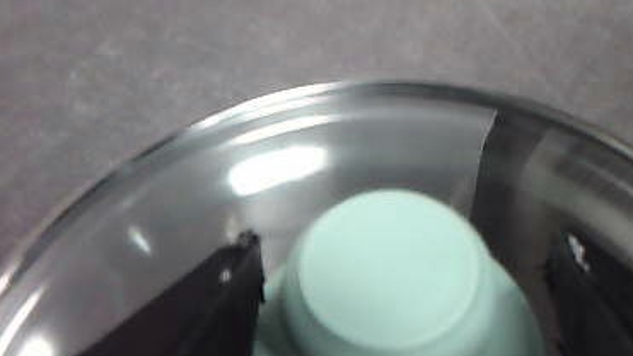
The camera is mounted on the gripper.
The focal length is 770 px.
- the lid at (526, 171) forward distance from tips along the gripper's pointing direction: 57 mm.
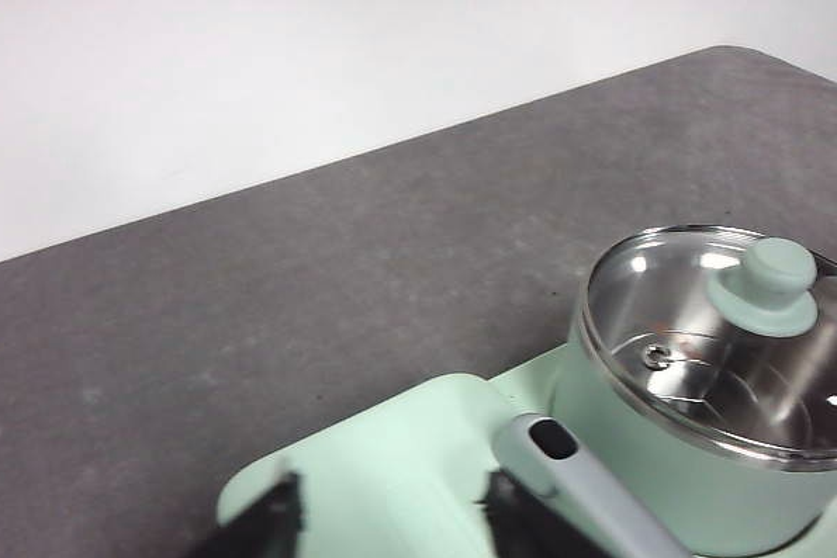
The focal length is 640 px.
- the lid knob at (763, 295) forward distance from tips along the gripper's pointing direction: 166 mm.
